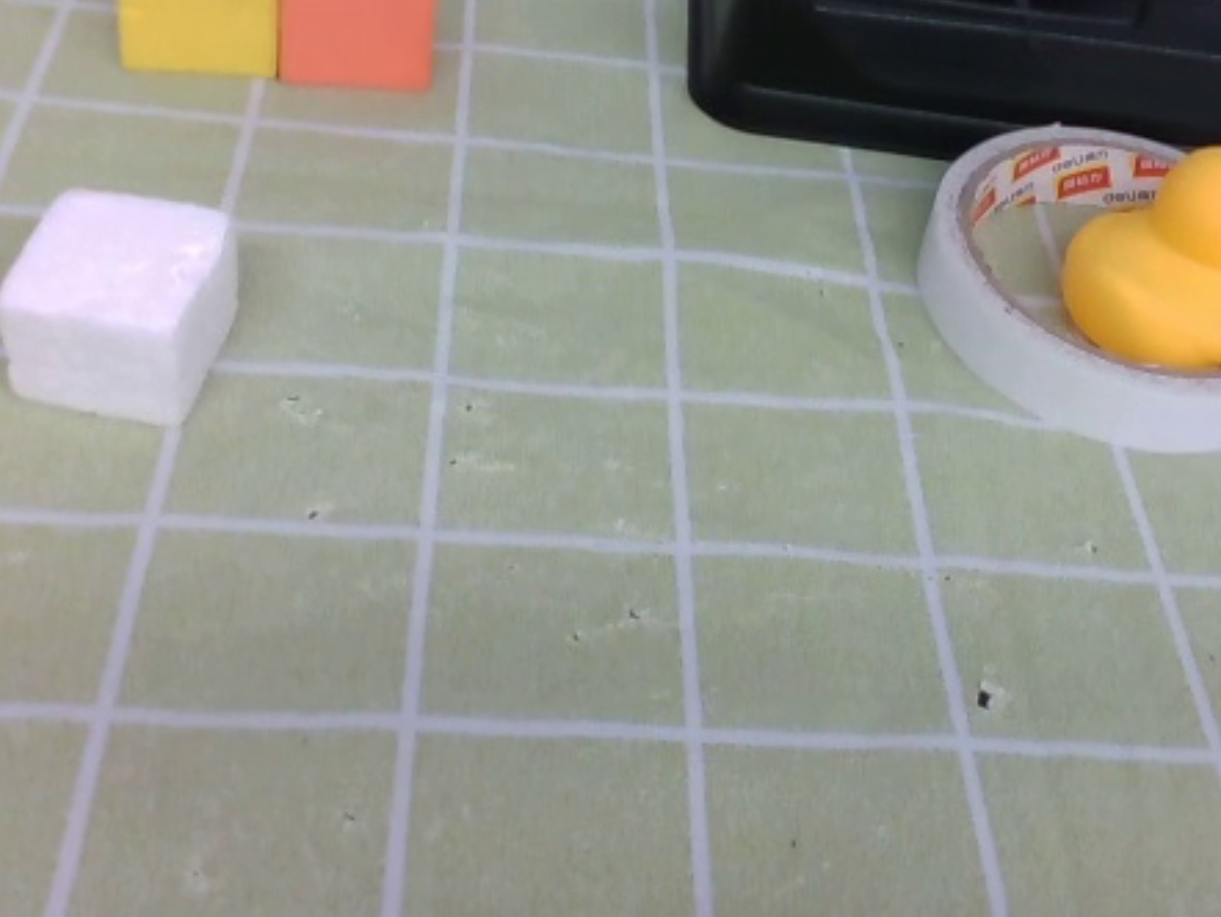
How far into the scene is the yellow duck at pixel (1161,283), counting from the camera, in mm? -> 390 millimeters
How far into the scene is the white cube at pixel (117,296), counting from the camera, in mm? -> 322 millimeters
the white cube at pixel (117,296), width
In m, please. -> 0.045 meters
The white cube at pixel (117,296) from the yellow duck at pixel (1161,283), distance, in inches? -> 9.0 inches
